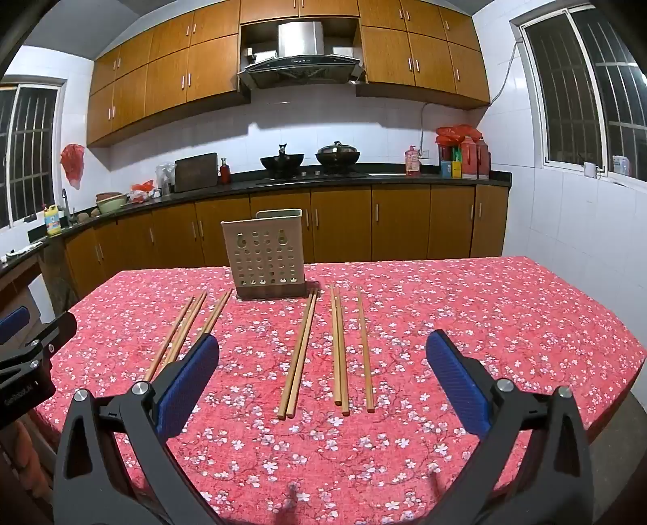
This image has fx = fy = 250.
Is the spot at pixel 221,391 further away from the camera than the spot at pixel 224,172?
no
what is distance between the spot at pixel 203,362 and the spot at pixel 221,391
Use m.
0.19m
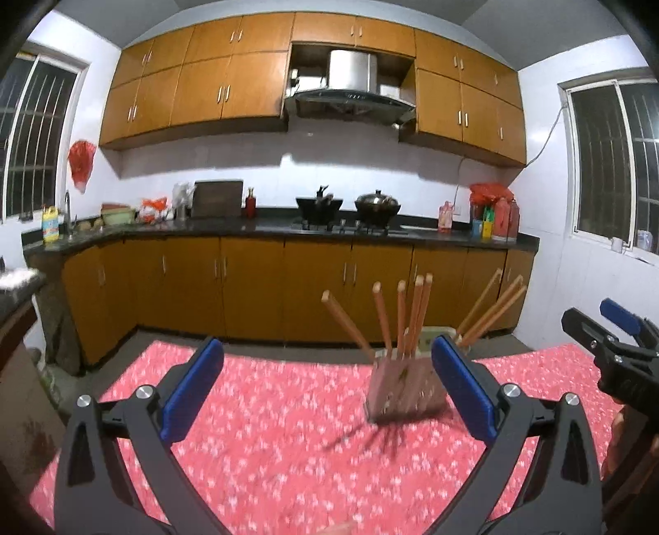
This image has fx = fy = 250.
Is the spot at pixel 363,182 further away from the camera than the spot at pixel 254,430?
yes
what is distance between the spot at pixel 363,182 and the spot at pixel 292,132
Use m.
0.69m
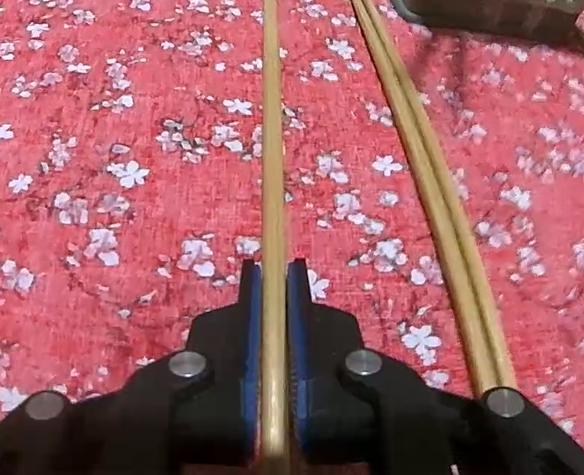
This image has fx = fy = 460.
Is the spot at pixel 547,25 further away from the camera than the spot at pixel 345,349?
yes
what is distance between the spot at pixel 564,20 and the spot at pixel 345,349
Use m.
0.26m
